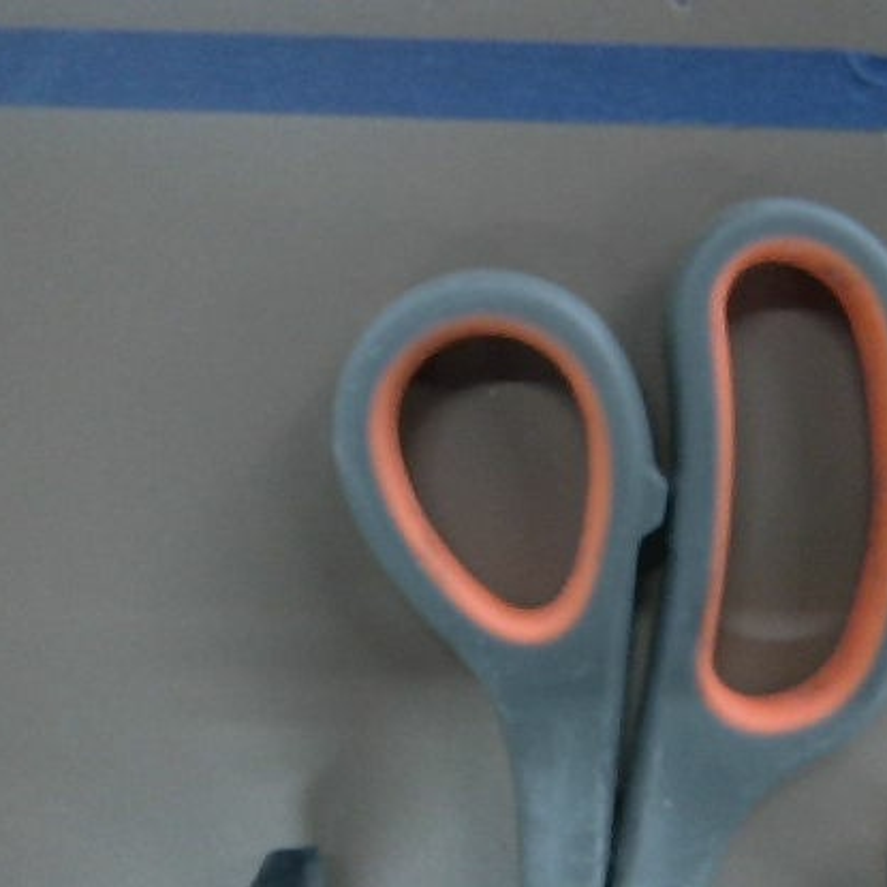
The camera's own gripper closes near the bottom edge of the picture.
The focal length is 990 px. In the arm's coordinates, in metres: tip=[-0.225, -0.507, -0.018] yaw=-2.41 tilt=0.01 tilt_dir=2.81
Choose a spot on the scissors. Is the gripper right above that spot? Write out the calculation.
Scissors: pixel (625, 823)
Spot straight below the gripper: (601, 873)
Gap right in the picture ≈ 0.002 m
Gap up in the picture ≈ 0.016 m
Picture right, in the arm's axes = (cos(yaw), sin(yaw)) = (cos(-2.41), sin(-2.41)) = (-0.744, -0.668)
Picture up, in the arm's axes = (-sin(yaw), cos(yaw)) = (0.668, -0.744)
Move = gap right × picture right + gap up × picture up = 0.002 × (-0.744, -0.668) + 0.016 × (0.668, -0.744) = (0.009, -0.013) m
New position = tip + move = (-0.225, -0.507) + (0.009, -0.013) = (-0.216, -0.520) m
Distance to move = √(0.009² + (-0.013)²) = 0.016 m
Lined up (within 0.02 m)? 0.016 < 0.02, so yes
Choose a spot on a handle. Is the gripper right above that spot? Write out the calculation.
Handle: pixel (717, 749)
Spot straight below the gripper: (601, 873)
Gap right in the picture ≈ 0.016 m
Gap up in the picture ≈ 0.026 m
Picture right, in the arm's axes = (cos(yaw), sin(yaw)) = (cos(-2.41), sin(-2.41)) = (-0.744, -0.668)
Picture up, in the arm's axes = (-sin(yaw), cos(yaw)) = (0.668, -0.744)
Move = gap right × picture right + gap up × picture up = 0.016 × (-0.744, -0.668) + 0.026 × (0.668, -0.744) = (0.005, -0.030) m
New position = tip + move = (-0.225, -0.507) + (0.005, -0.030) = (-0.220, -0.537) m
Distance to move = √(0.005² + (-0.030)²) = 0.030 m
Lined up (within 0.02 m)? 0.030 ≥ 0.02, so no
